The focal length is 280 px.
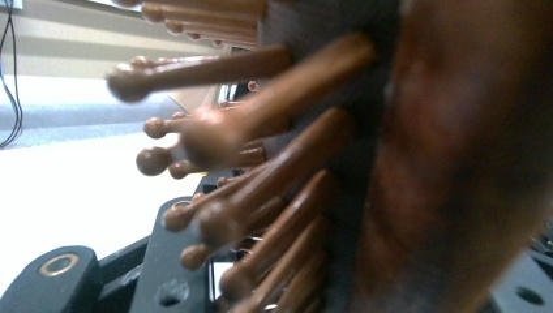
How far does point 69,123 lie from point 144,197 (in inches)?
54.38

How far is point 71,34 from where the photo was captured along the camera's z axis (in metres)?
1.185

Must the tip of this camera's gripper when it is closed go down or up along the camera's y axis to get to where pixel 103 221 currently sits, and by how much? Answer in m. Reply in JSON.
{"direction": "down", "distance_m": 0.062}

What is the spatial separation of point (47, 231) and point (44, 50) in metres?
1.260

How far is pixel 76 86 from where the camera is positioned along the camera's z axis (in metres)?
1.331

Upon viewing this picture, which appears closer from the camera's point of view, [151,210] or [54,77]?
[151,210]

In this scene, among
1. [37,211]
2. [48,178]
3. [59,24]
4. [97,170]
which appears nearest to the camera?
[37,211]

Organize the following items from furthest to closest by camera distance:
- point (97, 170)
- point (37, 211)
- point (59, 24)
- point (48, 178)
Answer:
point (59, 24), point (97, 170), point (48, 178), point (37, 211)

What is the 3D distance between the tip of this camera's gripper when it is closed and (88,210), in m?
0.287

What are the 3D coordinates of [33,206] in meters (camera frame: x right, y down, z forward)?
(-0.244, 0.052, 0.283)

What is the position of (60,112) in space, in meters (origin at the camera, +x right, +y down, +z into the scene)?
(-1.025, -0.205, 1.339)

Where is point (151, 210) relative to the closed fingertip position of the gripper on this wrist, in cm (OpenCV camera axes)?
(-15.4, 5.7, 21.6)

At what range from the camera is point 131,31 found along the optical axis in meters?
1.325

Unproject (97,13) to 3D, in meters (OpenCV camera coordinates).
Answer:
(-0.768, -0.613, 1.208)

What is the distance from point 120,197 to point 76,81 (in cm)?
130.1

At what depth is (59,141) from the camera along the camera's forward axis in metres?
1.339

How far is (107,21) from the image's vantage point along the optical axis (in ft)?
4.088

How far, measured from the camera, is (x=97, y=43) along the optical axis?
4.138ft

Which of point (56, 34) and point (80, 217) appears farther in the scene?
point (56, 34)

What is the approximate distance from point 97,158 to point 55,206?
0.105 metres

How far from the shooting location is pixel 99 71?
132.4 centimetres

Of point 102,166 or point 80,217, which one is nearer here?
point 80,217

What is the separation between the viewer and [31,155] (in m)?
0.357

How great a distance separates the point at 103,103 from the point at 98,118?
8.6 cm

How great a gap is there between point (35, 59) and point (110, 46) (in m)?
0.287

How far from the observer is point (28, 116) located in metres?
1.246
